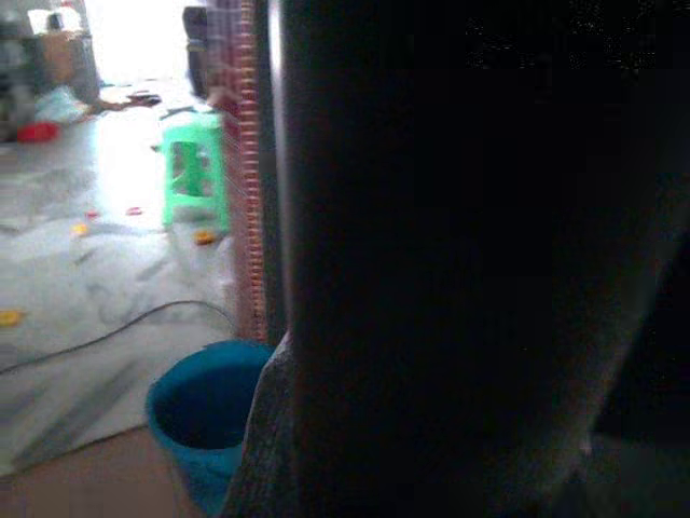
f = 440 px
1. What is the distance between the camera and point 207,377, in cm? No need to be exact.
About 86 cm
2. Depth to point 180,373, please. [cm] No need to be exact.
About 82 cm
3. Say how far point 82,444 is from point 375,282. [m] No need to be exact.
About 1.11 m
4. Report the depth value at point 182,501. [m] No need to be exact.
About 0.84 m
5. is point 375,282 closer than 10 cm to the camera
Yes
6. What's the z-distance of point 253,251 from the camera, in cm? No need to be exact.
About 95 cm
